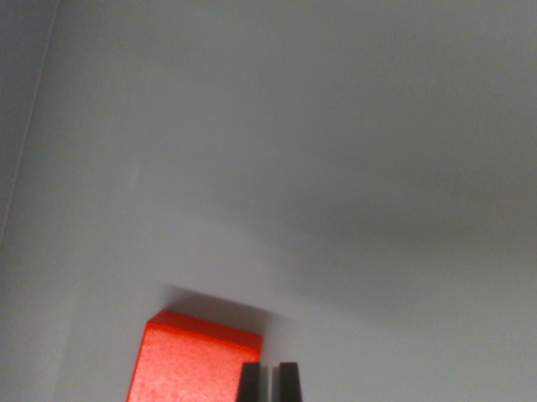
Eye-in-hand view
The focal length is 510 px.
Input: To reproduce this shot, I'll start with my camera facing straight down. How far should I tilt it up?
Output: Approximately 3 deg
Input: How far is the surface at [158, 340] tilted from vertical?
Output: Approximately 87 deg
